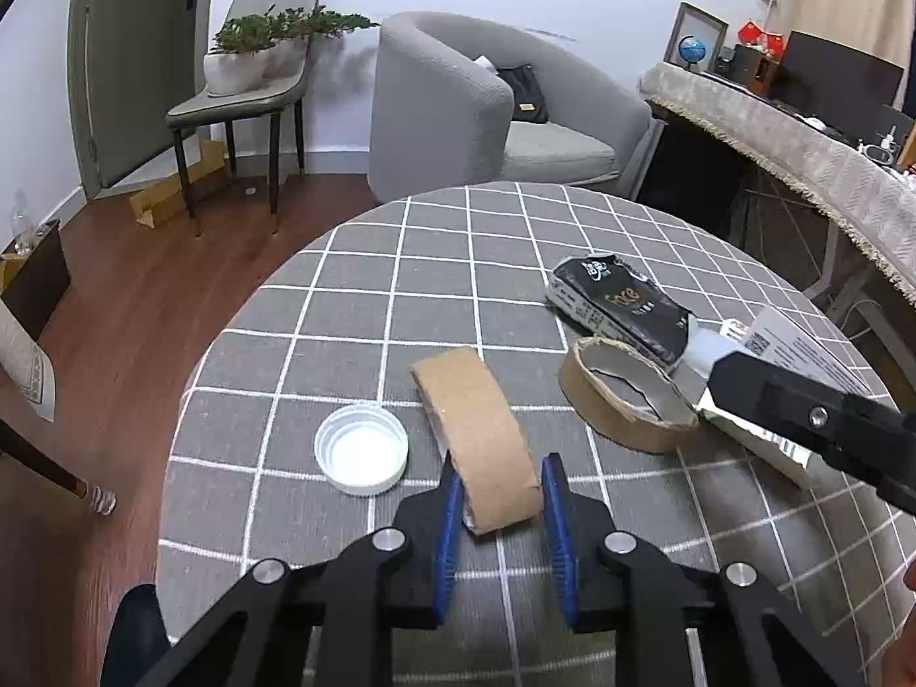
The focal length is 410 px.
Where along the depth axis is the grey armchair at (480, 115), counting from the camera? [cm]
66.1 cm.

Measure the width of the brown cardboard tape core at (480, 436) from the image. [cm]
2.1 cm.

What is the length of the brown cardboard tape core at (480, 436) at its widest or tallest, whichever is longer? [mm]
59 mm.

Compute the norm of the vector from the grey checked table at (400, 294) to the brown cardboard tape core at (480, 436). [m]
0.105 m.

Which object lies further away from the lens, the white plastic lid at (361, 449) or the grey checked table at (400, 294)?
The grey checked table.

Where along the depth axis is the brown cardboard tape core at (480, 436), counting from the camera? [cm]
11.1 cm.

